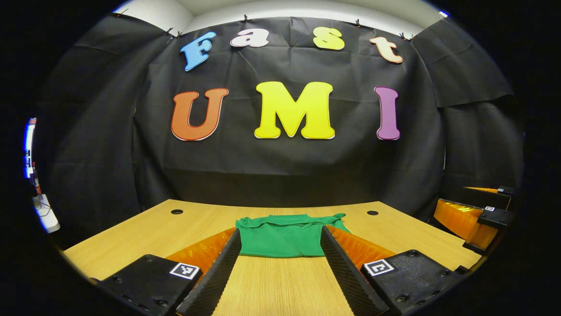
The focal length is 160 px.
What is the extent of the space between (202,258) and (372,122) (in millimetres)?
722

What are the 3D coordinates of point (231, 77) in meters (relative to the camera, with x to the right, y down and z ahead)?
(-0.233, -0.439, 0.611)

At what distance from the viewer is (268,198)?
62.5 centimetres

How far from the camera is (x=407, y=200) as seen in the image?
604mm

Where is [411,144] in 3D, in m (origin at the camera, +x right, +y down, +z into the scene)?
(0.664, -0.081, 0.565)

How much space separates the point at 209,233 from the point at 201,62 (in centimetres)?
90.7

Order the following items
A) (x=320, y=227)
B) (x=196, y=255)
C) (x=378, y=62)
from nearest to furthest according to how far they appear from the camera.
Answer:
(x=196, y=255) → (x=320, y=227) → (x=378, y=62)

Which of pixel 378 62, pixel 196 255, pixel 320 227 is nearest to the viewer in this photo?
pixel 196 255

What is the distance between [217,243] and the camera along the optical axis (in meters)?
0.094

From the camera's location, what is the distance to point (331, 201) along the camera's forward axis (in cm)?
63.5

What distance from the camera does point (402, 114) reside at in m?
0.559

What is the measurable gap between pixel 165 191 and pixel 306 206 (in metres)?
0.711

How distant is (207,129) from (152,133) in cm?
32.6

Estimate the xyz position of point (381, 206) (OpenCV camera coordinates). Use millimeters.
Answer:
(466, 252, 561)

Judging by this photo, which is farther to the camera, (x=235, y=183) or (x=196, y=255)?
(x=235, y=183)

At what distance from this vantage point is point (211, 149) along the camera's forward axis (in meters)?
0.605

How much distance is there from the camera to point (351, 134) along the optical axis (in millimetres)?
592

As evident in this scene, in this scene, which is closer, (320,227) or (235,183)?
(320,227)

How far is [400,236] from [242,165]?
651mm

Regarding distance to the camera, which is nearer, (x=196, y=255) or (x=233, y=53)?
(x=196, y=255)

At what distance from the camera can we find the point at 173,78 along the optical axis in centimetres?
57.5

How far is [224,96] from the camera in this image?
2.006ft
